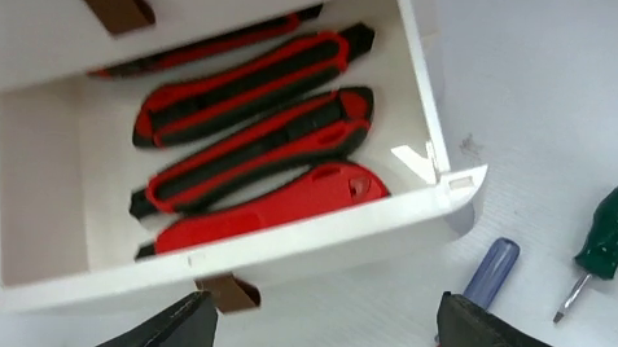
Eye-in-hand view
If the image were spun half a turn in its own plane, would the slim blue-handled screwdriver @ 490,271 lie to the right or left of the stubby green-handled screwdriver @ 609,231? Right
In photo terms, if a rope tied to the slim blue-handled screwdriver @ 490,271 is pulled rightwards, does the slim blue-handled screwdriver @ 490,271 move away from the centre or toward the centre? Away from the centre
